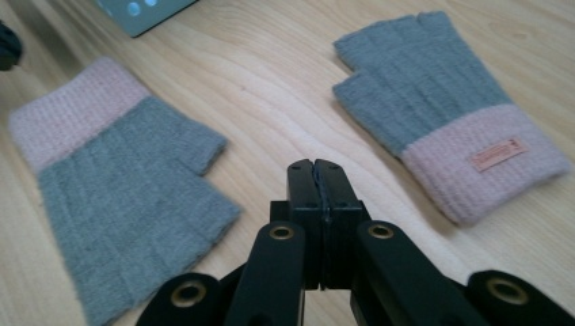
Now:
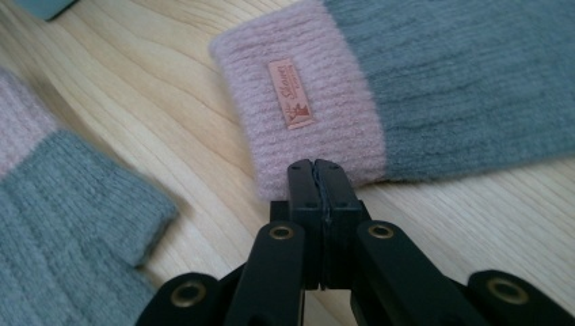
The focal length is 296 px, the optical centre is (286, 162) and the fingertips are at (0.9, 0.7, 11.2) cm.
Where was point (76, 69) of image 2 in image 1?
[153, 66]
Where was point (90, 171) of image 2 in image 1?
[171, 119]
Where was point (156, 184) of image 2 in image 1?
[211, 131]
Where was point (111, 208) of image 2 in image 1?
[185, 140]
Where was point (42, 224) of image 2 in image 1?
[140, 149]
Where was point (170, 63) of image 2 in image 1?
[219, 64]
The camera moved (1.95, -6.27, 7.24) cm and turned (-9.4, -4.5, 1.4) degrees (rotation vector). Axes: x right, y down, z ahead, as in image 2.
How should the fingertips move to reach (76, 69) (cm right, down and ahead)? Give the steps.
Same point in image 1: (153, 66)
Lens distortion: small
Without the rotation = (153, 66) rotated by (9.4, 4.5, -1.4) degrees = (169, 16)
Shift in x = 169 - 76 = 93 px
Pixels from centre = 169 - 286 = -117 px
Depth = (focal length · move right - pixels from centre · move ahead) / shift = (296 · 1.95 - (-117) · 7.24) / 93 = (577.2 - (-847.08)) / 93 = 1424.28 / 93 = 15.3 cm
Right of the camera ≈ -11.0 cm
Down from the camera ≈ -4.9 cm
From the fingertips = (right, down, depth) - fingertips = (-11.0, -4.9, 15.3) - (0.9, 0.7, 11.2) = (-11.9, -5.6, 4.1) cm
Would the fingertips close on that exact spot? no
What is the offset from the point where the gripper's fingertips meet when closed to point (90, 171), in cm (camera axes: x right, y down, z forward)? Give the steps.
Same point in image 1: (171, 119)
Lens distortion: small
Without the rotation = (171, 119) rotated by (9.4, 4.5, -1.4) degrees = (192, 72)
Shift in x = 192 - 90 = 102 px
Pixels from centre = 192 - 286 = -94 px
Depth = (focal length · move right - pixels from centre · move ahead) / shift = (296 · 1.95 - (-94) · 7.24) / 102 = (577.2 - (-680.56)) / 102 = 1257.76 / 102 = 12.3 cm
Right of the camera = (x - centre x) · depth / focal length = (90 - 286) · 12.3 / 296 = -8.1 cm
Down from the camera = (y - centre y) · depth / focal length = (171 - 162) · 12.3 / 296 = 0.4 cm
From the fingertips = (right, down, depth) - fingertips = (-8.1, 0.4, 12.3) - (0.9, 0.7, 11.2) = (-9.0, -0.3, 1.1) cm
Would the fingertips close on that exact spot? no
